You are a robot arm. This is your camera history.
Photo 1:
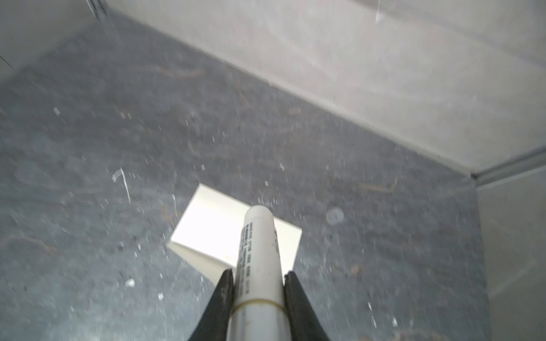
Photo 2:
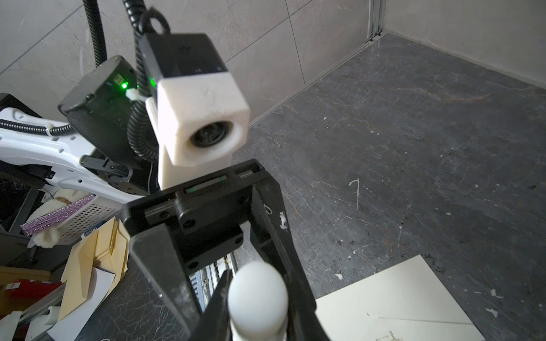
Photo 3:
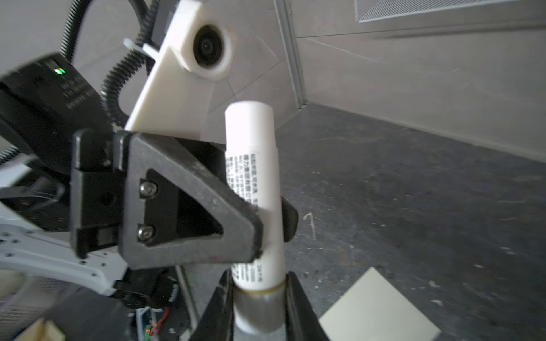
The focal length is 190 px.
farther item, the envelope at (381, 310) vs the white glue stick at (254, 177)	the envelope
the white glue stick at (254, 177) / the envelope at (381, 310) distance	38 cm
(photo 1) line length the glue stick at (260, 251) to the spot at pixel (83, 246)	37 cm
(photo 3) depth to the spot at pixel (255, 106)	8 cm
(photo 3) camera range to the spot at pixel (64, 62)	14 cm
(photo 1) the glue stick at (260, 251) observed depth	10 cm
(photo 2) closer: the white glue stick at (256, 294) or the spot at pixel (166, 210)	the white glue stick at (256, 294)
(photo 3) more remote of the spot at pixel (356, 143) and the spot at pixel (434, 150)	the spot at pixel (356, 143)
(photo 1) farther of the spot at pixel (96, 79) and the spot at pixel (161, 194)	the spot at pixel (96, 79)
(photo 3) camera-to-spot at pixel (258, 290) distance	8 cm
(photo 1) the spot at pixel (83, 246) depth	32 cm
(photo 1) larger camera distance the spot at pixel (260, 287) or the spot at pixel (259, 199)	the spot at pixel (259, 199)
